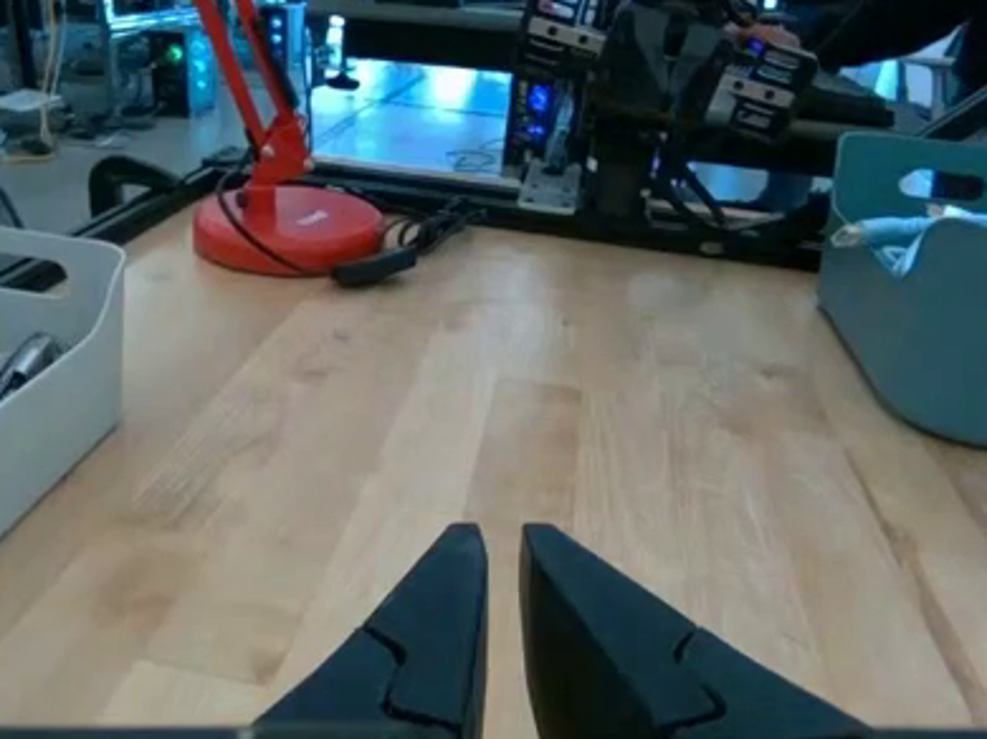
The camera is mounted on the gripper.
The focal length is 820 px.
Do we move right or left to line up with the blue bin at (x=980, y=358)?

Right

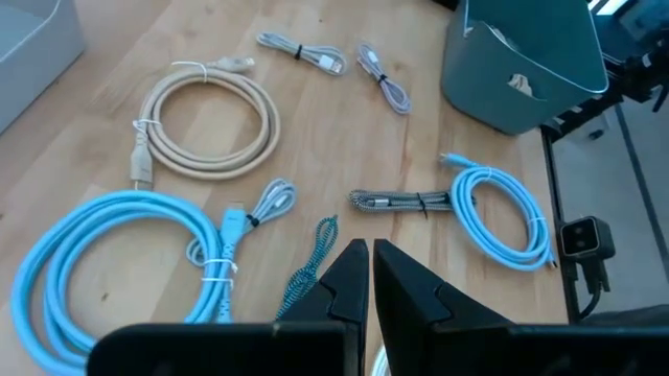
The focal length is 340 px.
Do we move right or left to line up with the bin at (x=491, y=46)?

Right

